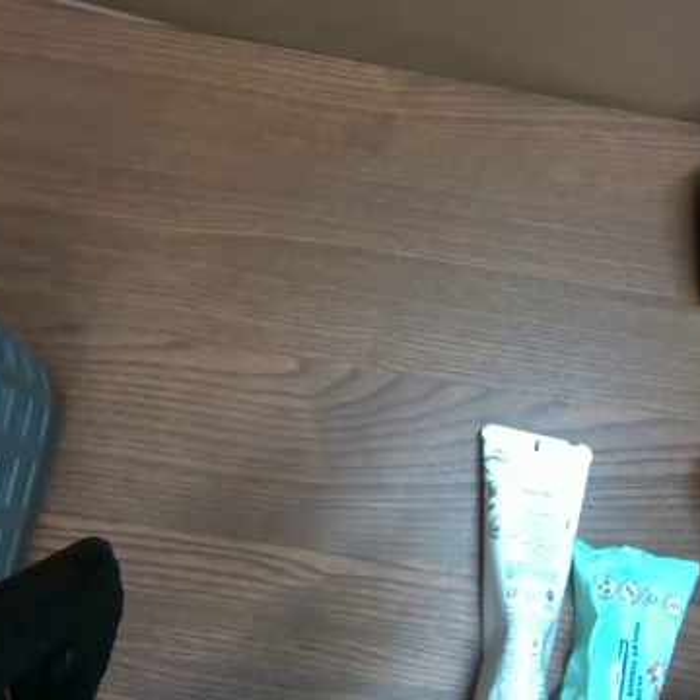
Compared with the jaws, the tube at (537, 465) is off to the right.
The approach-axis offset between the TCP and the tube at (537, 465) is 10.7 inches.
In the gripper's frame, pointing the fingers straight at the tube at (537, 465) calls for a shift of 2.5 inches right and 7.1 inches down.
